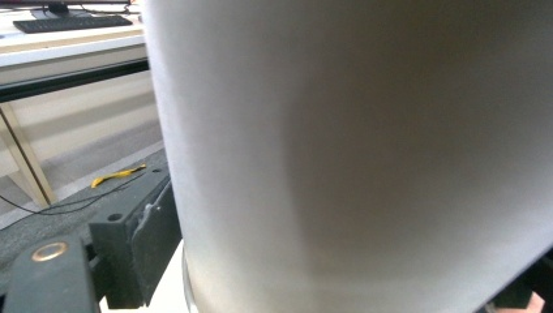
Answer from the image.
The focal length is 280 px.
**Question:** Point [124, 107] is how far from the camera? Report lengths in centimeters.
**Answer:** around 152.6 cm

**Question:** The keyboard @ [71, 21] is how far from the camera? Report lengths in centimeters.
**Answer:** around 129.1 cm

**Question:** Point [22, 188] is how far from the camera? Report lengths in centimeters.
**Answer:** around 125.5 cm

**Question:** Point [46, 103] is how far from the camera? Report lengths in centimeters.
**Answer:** around 118.1 cm

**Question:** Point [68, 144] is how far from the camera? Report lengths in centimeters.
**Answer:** around 134.7 cm

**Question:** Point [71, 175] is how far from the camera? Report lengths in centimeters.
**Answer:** around 151.8 cm

